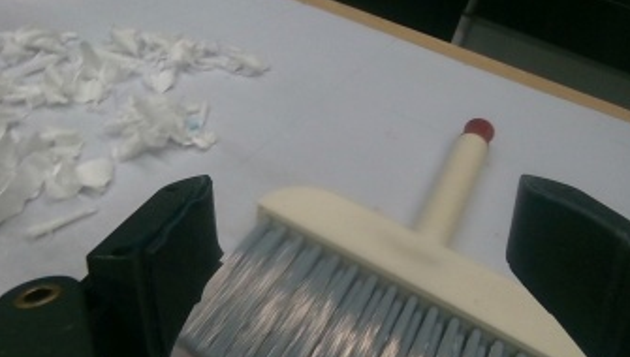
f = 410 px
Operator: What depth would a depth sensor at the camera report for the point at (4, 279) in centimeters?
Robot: 17.2
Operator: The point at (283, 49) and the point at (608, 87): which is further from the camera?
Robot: point at (608, 87)
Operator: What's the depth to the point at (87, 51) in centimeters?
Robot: 31.8
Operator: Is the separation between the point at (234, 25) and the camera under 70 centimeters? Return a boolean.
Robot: True
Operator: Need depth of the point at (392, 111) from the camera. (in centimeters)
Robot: 32.4
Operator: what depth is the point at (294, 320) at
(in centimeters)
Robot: 16.5
